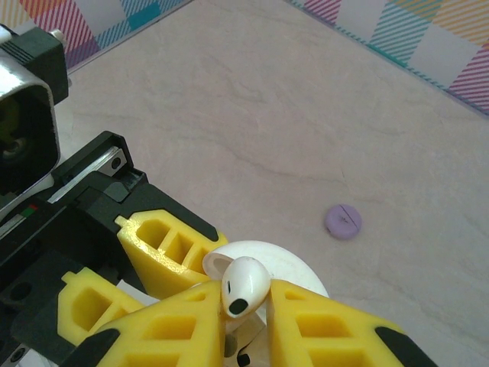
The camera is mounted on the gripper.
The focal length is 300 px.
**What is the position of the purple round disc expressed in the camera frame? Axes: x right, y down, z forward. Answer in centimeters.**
(14.4, 4.9, 41.6)

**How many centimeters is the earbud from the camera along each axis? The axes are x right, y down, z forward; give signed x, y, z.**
(0.2, 2.5, 7.8)

